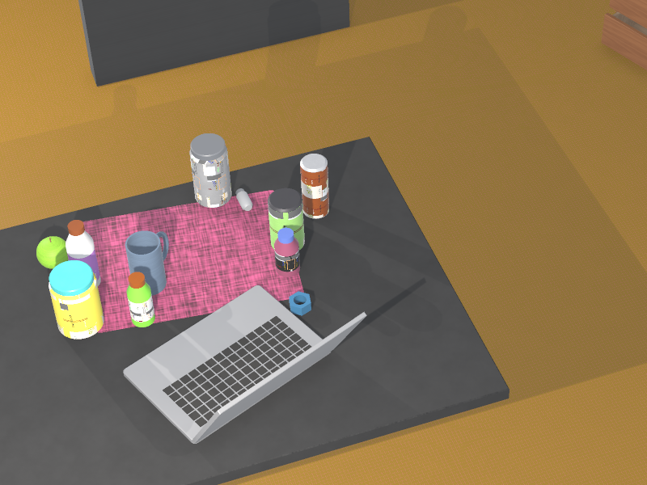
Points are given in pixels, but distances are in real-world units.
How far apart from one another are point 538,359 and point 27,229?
1273mm

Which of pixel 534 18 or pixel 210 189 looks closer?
pixel 210 189

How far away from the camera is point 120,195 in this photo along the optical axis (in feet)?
13.29

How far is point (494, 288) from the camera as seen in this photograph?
3776mm

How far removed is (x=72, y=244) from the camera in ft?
9.31

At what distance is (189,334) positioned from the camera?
2.82m

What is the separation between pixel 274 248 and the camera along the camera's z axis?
2895 millimetres

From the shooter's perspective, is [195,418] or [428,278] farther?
[428,278]

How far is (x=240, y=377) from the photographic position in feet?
8.99

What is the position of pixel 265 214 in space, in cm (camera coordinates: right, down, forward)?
(-11.5, -5.6, 304.7)

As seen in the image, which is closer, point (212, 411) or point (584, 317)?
point (212, 411)

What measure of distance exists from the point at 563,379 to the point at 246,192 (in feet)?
3.17

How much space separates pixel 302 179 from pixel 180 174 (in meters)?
1.19

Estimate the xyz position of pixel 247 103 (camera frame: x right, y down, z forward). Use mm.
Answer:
(-212, -390, 4298)

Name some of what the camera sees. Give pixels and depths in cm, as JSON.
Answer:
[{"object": "mug", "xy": [148, 257], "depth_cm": 283.0}, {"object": "jar", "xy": [76, 299], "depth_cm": 274.9}]

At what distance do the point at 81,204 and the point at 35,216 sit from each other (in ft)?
0.40

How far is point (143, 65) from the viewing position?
437.1 cm

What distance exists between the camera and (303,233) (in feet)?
9.71
